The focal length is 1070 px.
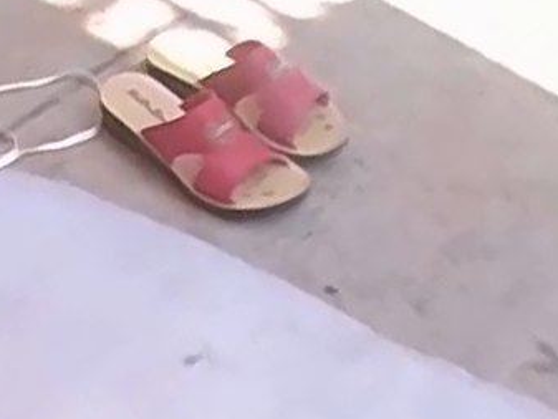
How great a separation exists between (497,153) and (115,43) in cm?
41.1

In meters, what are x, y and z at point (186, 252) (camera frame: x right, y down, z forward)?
(-0.083, 0.039, 0.954)

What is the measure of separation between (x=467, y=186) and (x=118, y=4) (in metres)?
0.434

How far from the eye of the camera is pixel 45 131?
1034mm

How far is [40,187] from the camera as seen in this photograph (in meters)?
0.992

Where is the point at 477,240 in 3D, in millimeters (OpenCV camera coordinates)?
(180, 29, 998)

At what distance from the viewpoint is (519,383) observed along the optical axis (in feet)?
2.948

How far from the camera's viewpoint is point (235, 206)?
962 mm

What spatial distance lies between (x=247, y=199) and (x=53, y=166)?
197 mm

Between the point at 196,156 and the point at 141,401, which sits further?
the point at 196,156

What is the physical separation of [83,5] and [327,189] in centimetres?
35.8

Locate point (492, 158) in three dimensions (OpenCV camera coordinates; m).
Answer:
(0.204, -0.049, 1.055)

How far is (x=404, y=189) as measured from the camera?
99.5cm

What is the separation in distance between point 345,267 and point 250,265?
8.5 cm

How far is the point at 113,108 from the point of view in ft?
3.379

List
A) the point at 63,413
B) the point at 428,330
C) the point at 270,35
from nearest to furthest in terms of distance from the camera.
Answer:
the point at 63,413 → the point at 428,330 → the point at 270,35

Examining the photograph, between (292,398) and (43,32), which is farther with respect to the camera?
(43,32)

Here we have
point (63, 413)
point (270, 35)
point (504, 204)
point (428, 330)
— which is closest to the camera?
point (63, 413)

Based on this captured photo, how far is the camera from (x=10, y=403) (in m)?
0.839

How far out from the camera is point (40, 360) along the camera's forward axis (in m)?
0.865

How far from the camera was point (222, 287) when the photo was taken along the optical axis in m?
0.925

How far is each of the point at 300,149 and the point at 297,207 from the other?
0.207 feet

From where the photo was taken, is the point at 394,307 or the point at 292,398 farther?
the point at 394,307
